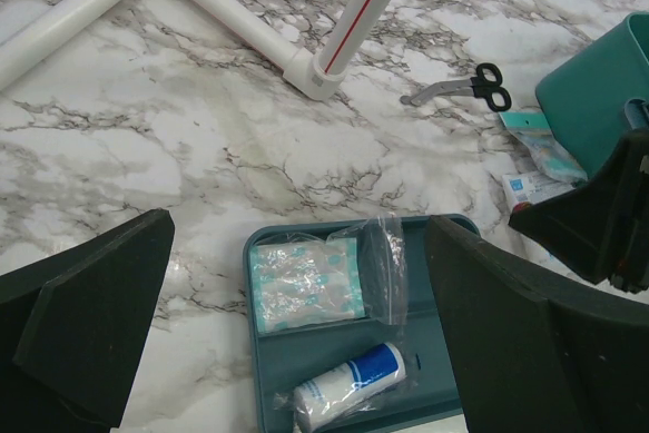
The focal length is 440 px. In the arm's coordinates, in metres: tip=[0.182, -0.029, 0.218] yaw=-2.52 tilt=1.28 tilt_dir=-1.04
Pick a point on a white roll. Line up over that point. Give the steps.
White roll: pixel (325, 396)
Going straight down, the gripper lands at: (218, 295)
Error right in the picture ≈ 0.075 m
Error up in the picture ≈ -0.069 m
Picture right, in the arm's axes = (cos(yaw), sin(yaw)) = (cos(-2.52), sin(-2.52)) = (-0.813, -0.582)
Picture up, in the arm's axes = (-sin(yaw), cos(yaw)) = (0.582, -0.813)
Move = error right × picture right + error up × picture up = 0.075 × (-0.813, -0.582) + (-0.069) × (0.582, -0.813) = (-0.101, 0.012) m
New position = tip + move = (0.182, -0.029) + (-0.101, 0.012) = (0.081, -0.017) m
Distance to move = √((-0.101)² + 0.012²) = 0.102 m
Already lined up (within 0.02 m)? 0.102 ≥ 0.02, so no
